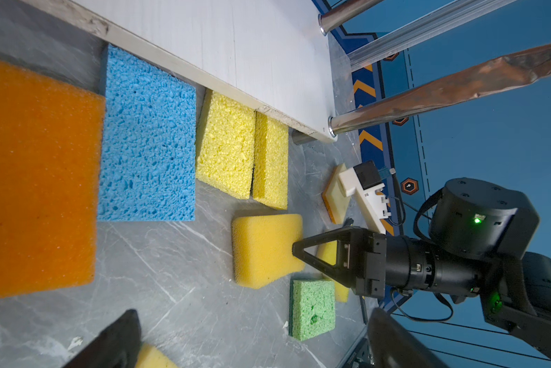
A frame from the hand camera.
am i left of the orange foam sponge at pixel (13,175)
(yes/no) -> no
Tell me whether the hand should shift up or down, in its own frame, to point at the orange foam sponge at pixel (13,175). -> up
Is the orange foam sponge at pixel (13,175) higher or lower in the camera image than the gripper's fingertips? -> higher
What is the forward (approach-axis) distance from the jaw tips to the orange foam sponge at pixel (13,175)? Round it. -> 5 centimeters
